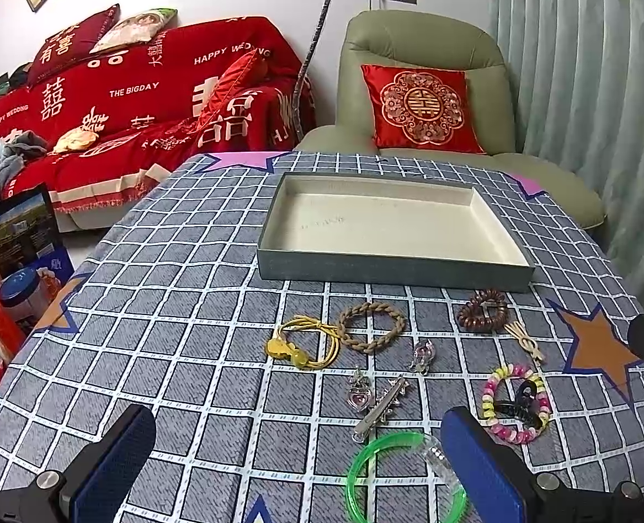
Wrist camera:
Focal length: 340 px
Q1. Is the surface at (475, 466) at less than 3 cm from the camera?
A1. no

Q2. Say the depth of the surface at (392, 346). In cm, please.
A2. about 26.7 cm

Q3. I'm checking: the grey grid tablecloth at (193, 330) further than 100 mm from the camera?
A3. yes

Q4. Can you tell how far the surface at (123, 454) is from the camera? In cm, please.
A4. about 7.2 cm

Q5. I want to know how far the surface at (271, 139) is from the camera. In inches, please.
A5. about 39.9 in

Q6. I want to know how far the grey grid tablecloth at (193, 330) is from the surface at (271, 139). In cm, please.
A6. about 86.1 cm

